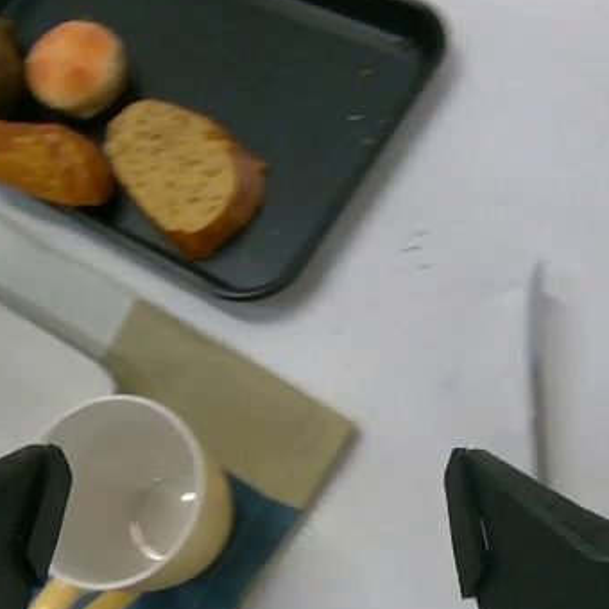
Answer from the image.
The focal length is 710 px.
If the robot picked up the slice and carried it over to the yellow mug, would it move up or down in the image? Down.
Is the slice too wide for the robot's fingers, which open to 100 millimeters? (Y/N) N.
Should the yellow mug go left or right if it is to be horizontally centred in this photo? Right.
